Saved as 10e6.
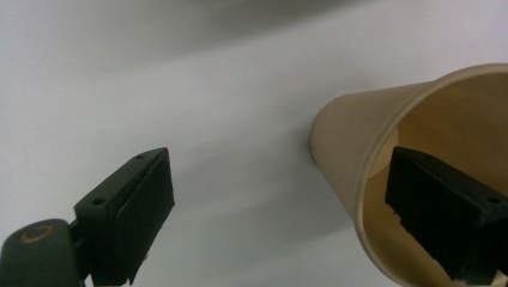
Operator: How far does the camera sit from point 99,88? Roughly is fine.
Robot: 0.13 m
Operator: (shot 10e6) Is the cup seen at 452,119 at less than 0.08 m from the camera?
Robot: nope
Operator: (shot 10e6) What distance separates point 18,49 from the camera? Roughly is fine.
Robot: 0.12 m
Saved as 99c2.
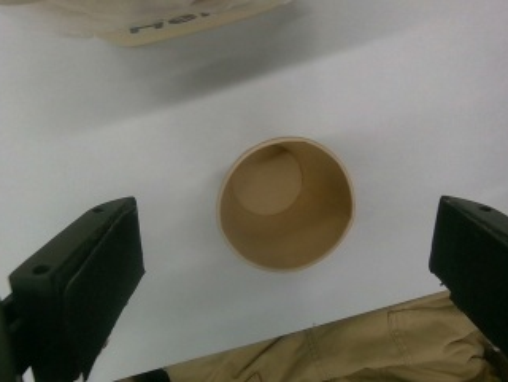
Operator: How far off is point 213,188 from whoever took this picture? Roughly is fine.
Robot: 0.25 m
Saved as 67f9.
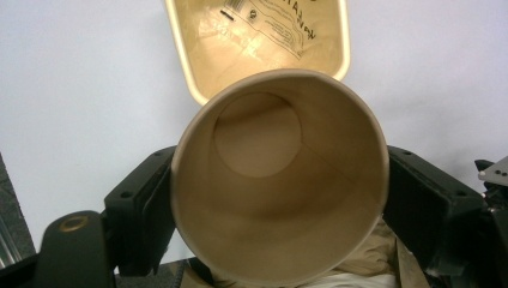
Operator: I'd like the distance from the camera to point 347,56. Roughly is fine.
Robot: 0.25 m
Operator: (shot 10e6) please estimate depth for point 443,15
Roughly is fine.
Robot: 0.14 m
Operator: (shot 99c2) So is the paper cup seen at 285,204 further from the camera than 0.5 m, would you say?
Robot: nope
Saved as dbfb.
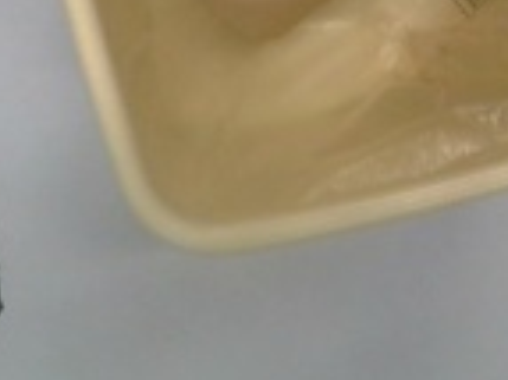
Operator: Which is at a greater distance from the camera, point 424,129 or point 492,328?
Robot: point 492,328
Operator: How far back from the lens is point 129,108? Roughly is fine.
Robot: 0.21 m
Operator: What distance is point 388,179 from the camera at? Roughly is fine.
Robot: 0.22 m
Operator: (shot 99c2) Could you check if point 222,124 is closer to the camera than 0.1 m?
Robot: nope
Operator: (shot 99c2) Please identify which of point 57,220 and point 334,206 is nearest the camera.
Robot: point 334,206
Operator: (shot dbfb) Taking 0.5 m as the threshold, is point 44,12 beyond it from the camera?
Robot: nope
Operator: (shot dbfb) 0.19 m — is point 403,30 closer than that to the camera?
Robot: nope
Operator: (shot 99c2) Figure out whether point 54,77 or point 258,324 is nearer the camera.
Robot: point 54,77
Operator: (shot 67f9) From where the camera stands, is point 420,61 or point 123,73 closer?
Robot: point 123,73
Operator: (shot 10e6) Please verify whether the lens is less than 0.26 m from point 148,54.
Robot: yep
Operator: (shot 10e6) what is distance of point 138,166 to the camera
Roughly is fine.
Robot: 0.08 m
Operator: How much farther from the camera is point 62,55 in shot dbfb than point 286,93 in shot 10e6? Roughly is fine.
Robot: 0.19 m
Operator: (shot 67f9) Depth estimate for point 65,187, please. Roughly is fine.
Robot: 0.38 m
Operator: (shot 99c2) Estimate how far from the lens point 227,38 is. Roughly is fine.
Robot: 0.23 m
